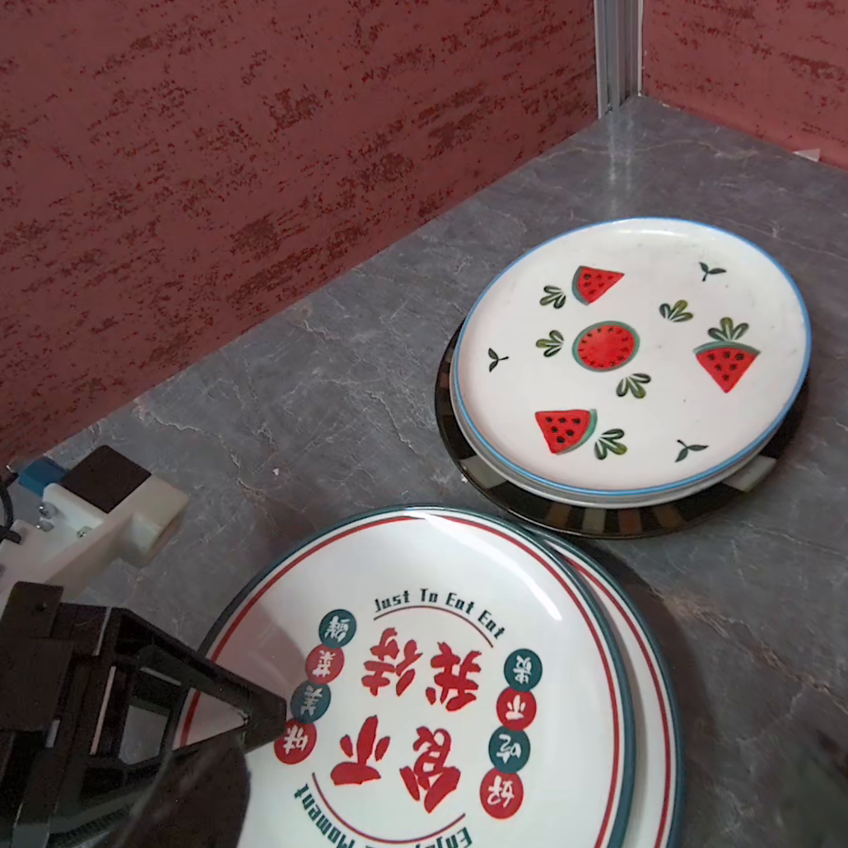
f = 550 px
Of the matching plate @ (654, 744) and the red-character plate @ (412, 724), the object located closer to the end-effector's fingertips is the matching plate.
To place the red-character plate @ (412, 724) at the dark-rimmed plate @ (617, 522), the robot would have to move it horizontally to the right in the image.
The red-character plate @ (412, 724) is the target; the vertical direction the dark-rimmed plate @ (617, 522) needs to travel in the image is down.
